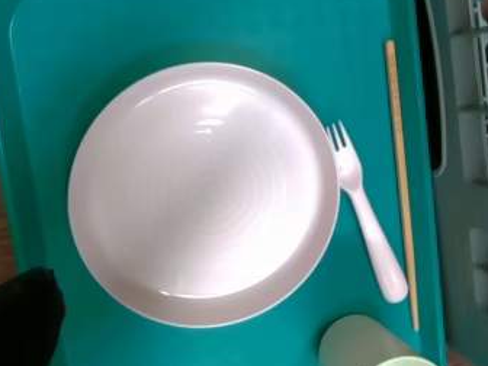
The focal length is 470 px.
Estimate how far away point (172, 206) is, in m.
0.338
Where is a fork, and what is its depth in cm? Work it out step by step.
Location: (394, 286)
Endpoints: (331, 125), (399, 301)
Apparent span = √((399 - 331)² + (301 - 125)²) = 189 px
Real span ≈ 15.5 cm
Depth = focal length × real span / apparent span = 470 × 15.5 / 189 = 38.5 cm
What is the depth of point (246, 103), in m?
0.342
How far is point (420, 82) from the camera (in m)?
0.363
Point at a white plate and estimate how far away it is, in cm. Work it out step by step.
Location: (204, 198)
Endpoints: (68, 195), (339, 195)
Apparent span = 339 - 68 = 271 px
Real span ≈ 18.6 cm
Depth = focal length × real span / apparent span = 470 × 18.6 / 271 = 32.3 cm
